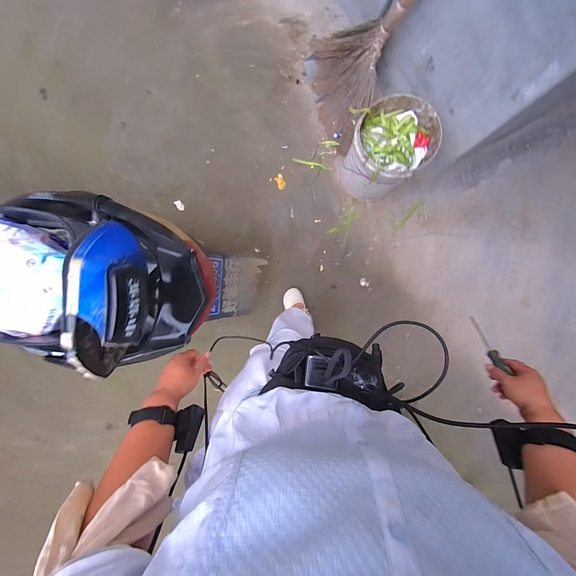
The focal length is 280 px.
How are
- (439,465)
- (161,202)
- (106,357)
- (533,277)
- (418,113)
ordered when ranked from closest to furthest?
(439,465) < (106,357) < (418,113) < (161,202) < (533,277)

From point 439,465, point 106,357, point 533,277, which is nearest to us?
point 439,465

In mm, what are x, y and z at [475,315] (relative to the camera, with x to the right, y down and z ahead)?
(1019, 149, 1519)

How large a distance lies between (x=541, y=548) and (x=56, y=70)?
83.58 inches

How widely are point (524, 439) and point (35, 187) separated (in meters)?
1.920

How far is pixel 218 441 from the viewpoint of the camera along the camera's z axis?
0.359 m

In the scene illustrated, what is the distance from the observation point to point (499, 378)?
1.759 ft

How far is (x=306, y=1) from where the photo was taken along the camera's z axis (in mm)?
1375

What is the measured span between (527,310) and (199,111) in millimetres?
2012

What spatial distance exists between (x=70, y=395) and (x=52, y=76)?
1523 millimetres

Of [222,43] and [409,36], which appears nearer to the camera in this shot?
[409,36]

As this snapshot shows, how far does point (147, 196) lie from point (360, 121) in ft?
3.260

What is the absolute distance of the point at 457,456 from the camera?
140.6cm

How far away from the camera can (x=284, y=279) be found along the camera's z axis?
53.90 inches

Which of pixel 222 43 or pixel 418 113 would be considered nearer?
pixel 418 113

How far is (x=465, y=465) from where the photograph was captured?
1.382 meters

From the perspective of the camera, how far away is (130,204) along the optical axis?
4.300 ft

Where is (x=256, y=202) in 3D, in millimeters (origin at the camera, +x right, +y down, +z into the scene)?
(-156, -418, 1367)

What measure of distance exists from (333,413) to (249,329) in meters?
1.014

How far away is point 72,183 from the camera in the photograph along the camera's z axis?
4.347ft

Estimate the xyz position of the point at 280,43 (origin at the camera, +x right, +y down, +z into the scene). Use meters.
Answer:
(-0.039, -1.216, 1.391)

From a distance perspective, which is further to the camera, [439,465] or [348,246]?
[348,246]

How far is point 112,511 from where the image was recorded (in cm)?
29.5
